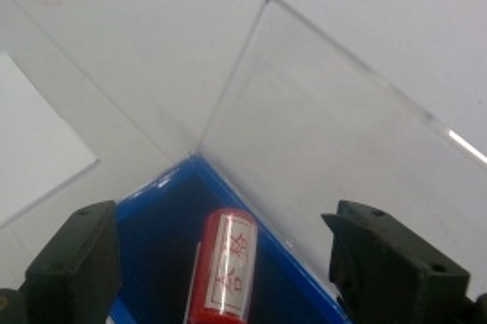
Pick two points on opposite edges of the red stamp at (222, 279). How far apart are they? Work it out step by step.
Real size: about 1.8 cm
Endpoints: (195, 275), (251, 284)
Size in the image = sqrt((251 - 195)^2 + (284 - 275)^2) = 57 px
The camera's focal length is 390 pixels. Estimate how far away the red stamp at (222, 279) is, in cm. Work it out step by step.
Distance = focal length * real size / size in the image = 390 * 1.8 / 57 = 12.3 cm
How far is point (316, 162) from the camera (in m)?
0.224
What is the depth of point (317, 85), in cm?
25.1
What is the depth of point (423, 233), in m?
0.205
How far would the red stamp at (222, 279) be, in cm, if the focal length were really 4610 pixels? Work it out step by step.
Distance = focal length * real size / size in the image = 4610 * 1.8 / 57 = 145.6 cm
